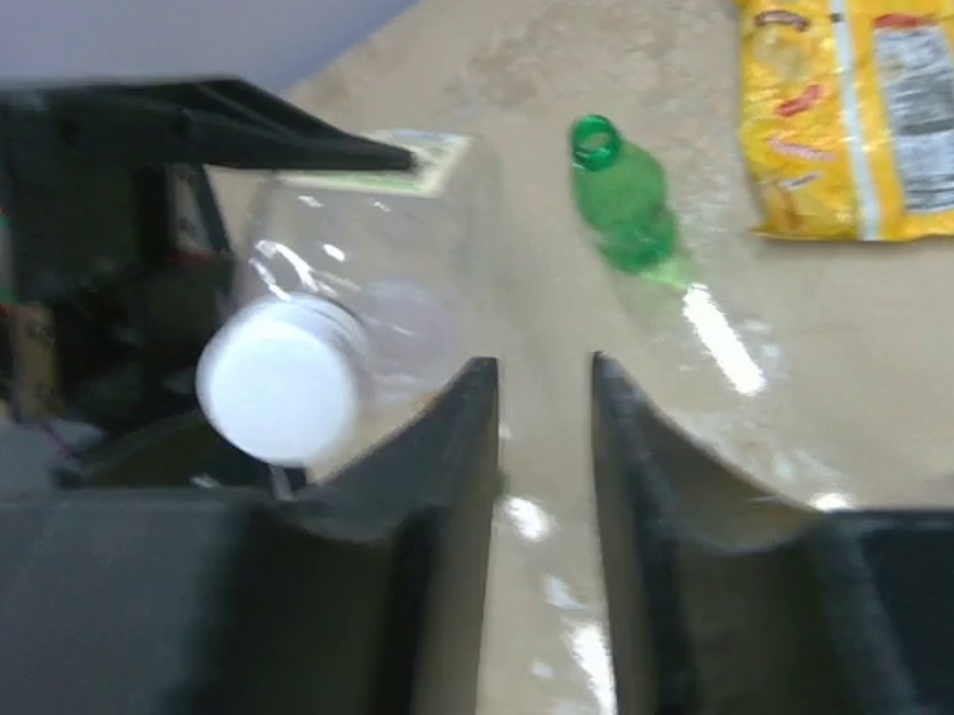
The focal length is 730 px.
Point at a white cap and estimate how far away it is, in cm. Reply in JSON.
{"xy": [278, 373], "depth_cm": 17.6}
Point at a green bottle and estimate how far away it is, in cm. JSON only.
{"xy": [619, 182], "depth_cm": 44.1}
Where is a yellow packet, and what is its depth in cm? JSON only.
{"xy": [866, 121], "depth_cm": 51.9}
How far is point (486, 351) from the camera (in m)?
0.57
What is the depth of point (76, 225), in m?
0.21
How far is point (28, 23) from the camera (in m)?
0.61
